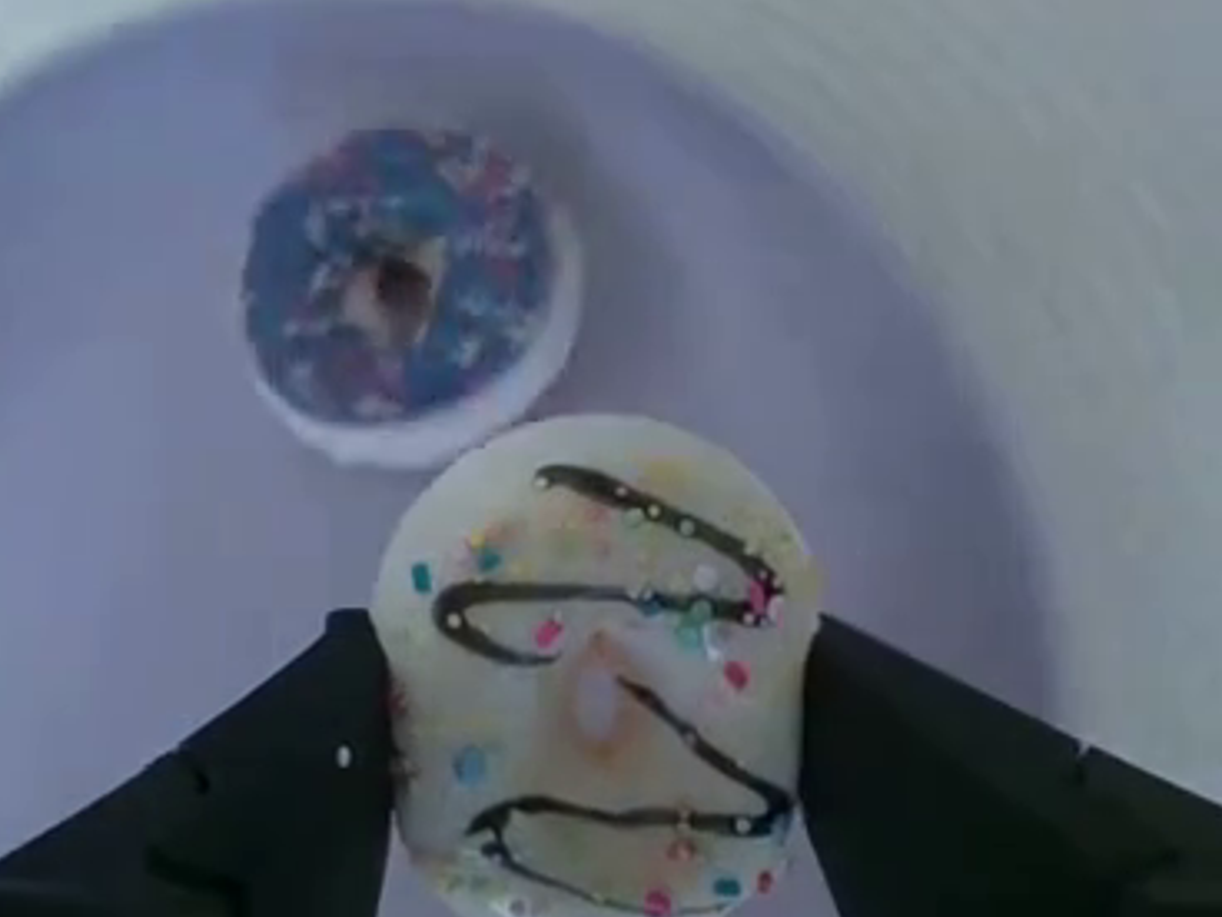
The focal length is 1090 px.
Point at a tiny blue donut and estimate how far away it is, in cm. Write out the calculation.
Pixel: (406, 277)
Edges: (244, 297), (576, 297)
Span in the image = 576 − 244 = 332 px
Actual span ≈ 4.7 cm
Distance from the camera = focal length × actual span / span in the image = 1090 × 4.7 / 332 = 15.4 cm
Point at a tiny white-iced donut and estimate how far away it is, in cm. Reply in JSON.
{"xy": [599, 576], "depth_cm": 10.1}
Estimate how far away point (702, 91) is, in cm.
13.9
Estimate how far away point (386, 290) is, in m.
0.147
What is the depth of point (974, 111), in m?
0.152
